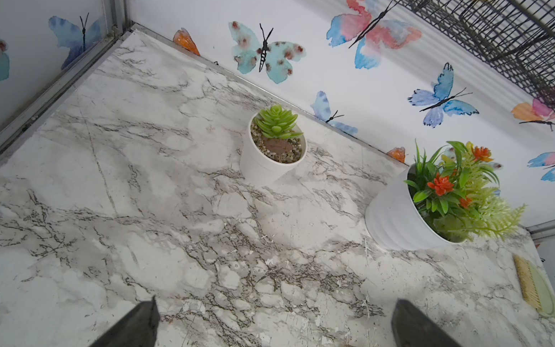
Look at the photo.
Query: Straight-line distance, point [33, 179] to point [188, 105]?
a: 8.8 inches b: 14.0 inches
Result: a
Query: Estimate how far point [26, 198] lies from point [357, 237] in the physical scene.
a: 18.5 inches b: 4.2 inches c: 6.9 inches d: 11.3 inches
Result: a
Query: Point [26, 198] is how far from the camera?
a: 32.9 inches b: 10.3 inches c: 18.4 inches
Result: b
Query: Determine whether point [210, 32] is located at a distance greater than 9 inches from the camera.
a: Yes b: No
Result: a
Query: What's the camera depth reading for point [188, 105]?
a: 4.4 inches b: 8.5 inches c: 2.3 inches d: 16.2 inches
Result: d
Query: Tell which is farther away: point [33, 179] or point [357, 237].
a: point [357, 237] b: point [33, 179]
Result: a
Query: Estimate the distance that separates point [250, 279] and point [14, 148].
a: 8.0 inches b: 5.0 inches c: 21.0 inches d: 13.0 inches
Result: d
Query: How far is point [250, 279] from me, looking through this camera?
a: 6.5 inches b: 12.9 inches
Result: b
